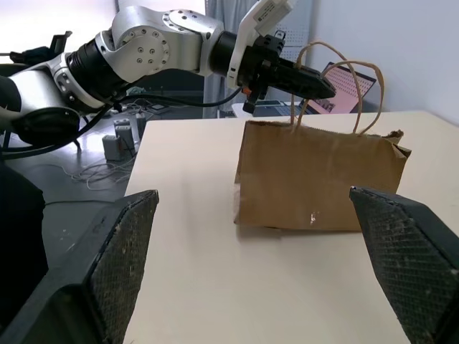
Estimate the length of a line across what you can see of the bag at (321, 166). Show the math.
True span ≈ 19.8 cm
Edge pixels: (237, 165), (403, 168)
Apparent span = √((403 - 237)² + (168 - 165)²) = 166 px
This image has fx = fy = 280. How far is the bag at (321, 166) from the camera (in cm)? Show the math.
Depth = focal length · true span / apparent span = 280 · 19.8 / 166 = 33.4 cm
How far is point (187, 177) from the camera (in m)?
0.47
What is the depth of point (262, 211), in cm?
33.8
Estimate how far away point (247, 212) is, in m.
0.34
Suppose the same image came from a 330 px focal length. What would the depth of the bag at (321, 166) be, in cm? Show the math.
Depth = focal length · true span / apparent span = 330 · 19.8 / 166 = 39.4 cm
